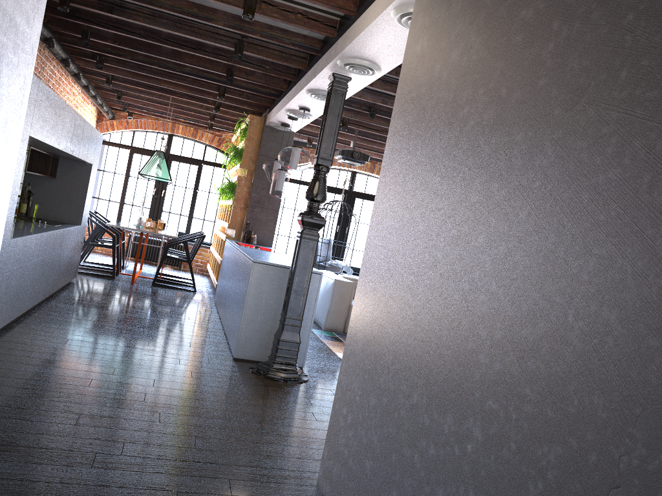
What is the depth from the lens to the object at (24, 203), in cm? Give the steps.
Opposite edges: (25, 186), (21, 217)
Actual size across the line of sight ≈ 34.1 cm
Apparent size = √((25 - 21)² + (217 - 186)²) = 31 px
Focal length ≈ 570 px
Depth = focal length × actual size / apparent size = 570 × 34.1 / 31 = 627.0 cm
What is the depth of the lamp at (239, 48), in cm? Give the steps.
Opposite edges: (241, 36), (238, 60)
Actual size across the line of sight ≈ 21.0 cm
Apparent size = √((241 - 238)² + (60 - 36)²) = 24 px
Depth = focal length × actual size / apparent size = 570 × 21.0 / 24 = 498.8 cm
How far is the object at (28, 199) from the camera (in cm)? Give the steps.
Opposite edges: (29, 182), (26, 216)
Actual size across the line of sight ≈ 38.0 cm
Apparent size = √((29 - 26)² + (216 - 182)²) = 34 px
Depth = focal length × actual size / apparent size = 570 × 38.0 / 34 = 637.1 cm
